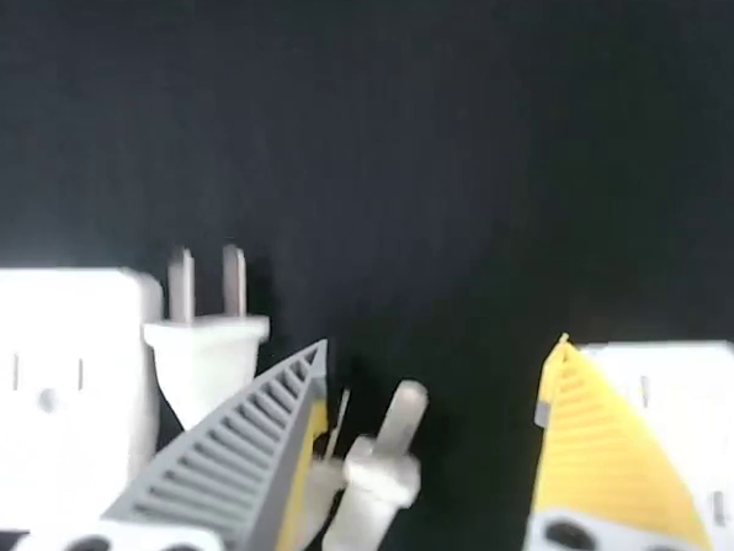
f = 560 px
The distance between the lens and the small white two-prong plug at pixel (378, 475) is 4 inches.
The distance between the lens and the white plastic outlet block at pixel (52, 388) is 4 inches.
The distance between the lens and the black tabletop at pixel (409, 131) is 5 inches.
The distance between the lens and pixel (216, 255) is 5 inches.
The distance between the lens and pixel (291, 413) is 4 inches.
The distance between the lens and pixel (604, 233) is 5 inches.
